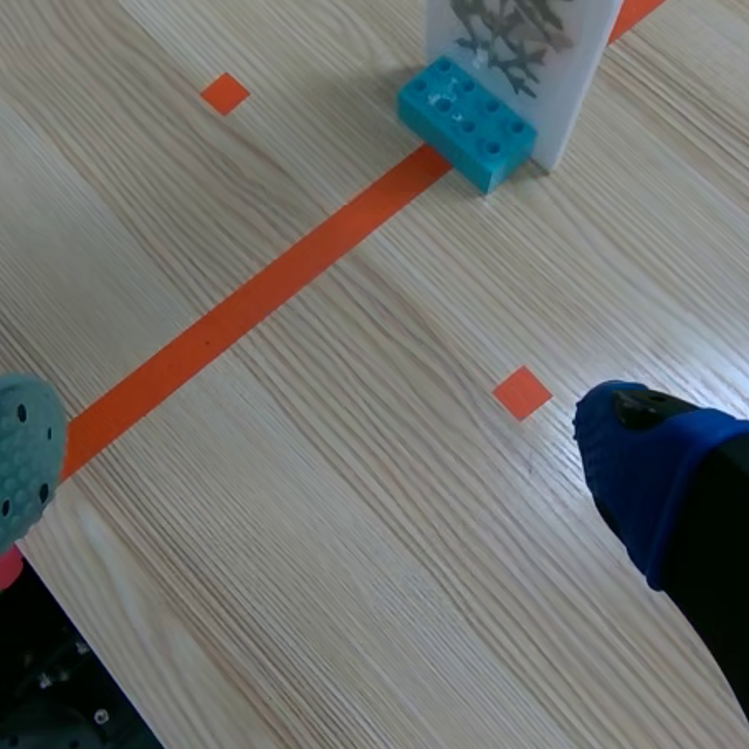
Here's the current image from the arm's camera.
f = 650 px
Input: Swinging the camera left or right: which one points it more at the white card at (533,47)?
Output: right
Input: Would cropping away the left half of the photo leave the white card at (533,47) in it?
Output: yes
